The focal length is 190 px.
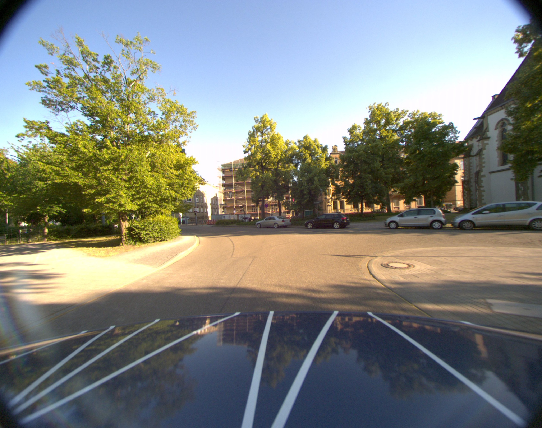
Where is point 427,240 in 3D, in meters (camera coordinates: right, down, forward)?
(7.74, 1.20, 9.46)

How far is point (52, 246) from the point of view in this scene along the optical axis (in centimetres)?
1432

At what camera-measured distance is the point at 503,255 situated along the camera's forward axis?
646cm

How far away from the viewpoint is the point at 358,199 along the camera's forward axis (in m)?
22.7

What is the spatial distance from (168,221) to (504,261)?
52.6ft

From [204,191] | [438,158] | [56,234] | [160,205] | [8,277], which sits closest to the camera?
[8,277]

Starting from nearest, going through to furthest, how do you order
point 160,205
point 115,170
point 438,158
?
point 115,170, point 160,205, point 438,158

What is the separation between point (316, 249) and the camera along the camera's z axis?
339 inches

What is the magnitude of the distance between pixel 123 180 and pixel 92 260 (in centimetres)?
387

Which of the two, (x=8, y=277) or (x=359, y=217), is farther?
(x=359, y=217)

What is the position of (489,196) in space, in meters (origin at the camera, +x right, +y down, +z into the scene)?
(26.61, -2.45, 23.25)

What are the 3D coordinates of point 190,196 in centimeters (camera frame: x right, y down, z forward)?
(-574, -137, 1341)

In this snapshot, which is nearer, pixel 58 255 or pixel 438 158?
pixel 58 255

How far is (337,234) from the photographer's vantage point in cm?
1300

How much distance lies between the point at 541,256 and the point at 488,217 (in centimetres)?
626

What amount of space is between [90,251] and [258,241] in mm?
9630

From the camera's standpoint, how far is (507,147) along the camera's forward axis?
46.8 ft

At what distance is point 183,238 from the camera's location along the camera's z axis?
1548 cm

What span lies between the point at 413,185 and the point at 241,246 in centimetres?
1544

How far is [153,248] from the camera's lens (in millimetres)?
10674

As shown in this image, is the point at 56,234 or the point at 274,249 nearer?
the point at 274,249

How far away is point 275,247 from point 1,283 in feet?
29.7

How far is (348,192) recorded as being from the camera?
23.0 meters
